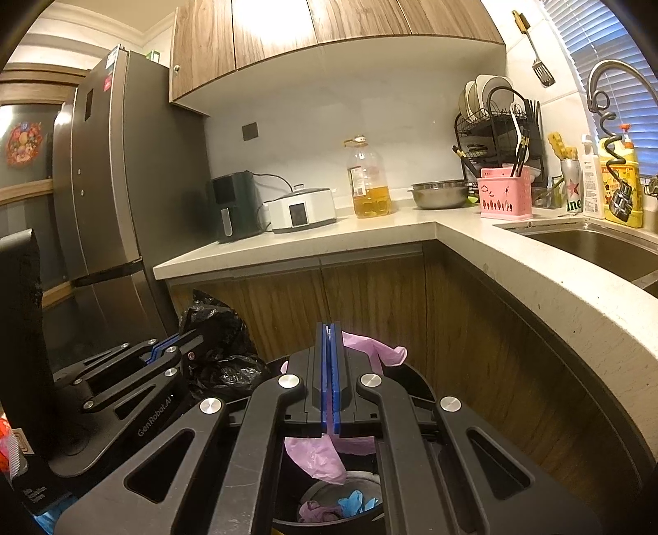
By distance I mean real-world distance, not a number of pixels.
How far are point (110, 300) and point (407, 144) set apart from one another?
1.510 metres

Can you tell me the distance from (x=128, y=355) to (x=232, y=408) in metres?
0.109

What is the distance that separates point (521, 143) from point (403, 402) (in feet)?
2.072

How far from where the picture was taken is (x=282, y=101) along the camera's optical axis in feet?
3.607

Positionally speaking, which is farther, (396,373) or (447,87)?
(447,87)

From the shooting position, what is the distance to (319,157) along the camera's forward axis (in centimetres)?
116.1

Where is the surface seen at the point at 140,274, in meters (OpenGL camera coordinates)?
(-0.679, -0.018, -0.742)

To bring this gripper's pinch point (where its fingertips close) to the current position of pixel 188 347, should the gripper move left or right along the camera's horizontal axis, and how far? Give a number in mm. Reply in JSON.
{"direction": "left", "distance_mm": 87}

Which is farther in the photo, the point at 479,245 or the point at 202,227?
the point at 202,227

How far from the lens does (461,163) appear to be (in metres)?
1.070

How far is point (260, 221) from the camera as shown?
119.0 centimetres

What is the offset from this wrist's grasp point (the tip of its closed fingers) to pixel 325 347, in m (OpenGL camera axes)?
(-0.002, 0.003, 0.023)

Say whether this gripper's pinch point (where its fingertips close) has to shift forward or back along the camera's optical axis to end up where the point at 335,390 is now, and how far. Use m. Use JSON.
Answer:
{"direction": "back", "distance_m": 0.049}

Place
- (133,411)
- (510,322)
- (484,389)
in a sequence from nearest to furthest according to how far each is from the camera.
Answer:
(133,411) → (510,322) → (484,389)

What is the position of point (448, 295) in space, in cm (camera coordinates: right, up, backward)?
(34.2, -7.2, -65.7)

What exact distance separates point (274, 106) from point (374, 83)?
525mm

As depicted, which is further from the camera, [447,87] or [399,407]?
[447,87]

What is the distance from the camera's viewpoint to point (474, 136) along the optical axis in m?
0.981

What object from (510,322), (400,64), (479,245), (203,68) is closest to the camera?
(510,322)

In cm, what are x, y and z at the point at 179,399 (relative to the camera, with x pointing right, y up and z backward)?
(-6.9, -6.0, -9.3)

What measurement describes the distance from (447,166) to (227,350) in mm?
1270

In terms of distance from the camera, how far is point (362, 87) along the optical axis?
1026mm

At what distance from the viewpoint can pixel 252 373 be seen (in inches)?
6.52

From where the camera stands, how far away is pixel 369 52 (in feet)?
2.558

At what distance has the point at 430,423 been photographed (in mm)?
67

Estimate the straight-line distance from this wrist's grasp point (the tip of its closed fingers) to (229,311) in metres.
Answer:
0.083

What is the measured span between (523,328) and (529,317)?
0.075 ft
